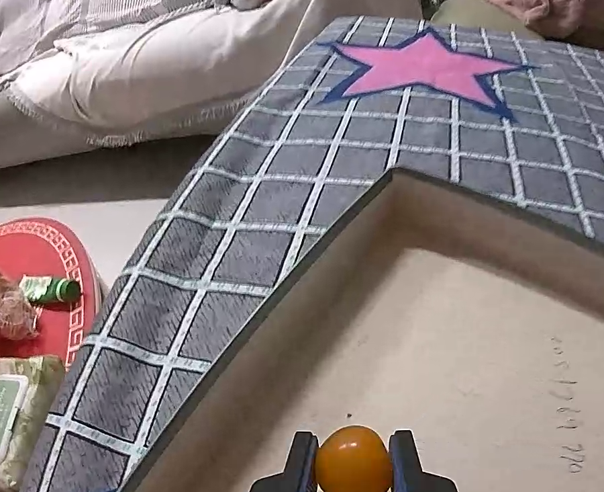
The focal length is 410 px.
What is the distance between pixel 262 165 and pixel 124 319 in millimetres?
131

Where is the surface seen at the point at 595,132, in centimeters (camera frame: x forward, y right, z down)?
(26.5, 22.7, -10.6)

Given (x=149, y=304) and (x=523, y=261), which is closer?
(x=523, y=261)

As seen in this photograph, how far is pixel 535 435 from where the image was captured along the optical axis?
0.120m

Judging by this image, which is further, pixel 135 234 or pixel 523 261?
pixel 135 234

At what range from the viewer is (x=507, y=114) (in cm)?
28.4

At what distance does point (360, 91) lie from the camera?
1.075ft

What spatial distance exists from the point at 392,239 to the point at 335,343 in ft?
0.197

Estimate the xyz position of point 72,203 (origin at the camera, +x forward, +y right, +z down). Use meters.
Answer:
(1.326, -0.819, -0.189)

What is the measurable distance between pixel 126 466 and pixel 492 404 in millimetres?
148

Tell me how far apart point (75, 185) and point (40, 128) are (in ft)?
0.888

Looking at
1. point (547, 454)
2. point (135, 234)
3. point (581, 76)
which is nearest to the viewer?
point (547, 454)

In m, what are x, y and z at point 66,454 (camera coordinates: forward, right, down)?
(0.140, -0.104, 0.080)

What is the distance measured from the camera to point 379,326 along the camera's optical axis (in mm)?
165

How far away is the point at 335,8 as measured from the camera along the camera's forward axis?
75.1cm

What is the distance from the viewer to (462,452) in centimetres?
12.2

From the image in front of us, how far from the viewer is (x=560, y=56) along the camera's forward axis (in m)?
0.390

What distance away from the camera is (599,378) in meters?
0.130

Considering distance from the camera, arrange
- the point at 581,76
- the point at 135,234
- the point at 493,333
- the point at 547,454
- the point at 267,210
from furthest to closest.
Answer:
the point at 135,234 > the point at 581,76 > the point at 267,210 > the point at 493,333 > the point at 547,454

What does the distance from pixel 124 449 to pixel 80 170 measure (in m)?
1.577

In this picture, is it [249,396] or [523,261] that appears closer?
[249,396]

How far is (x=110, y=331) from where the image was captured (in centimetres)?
18.0

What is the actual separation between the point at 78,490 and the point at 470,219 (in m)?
0.207
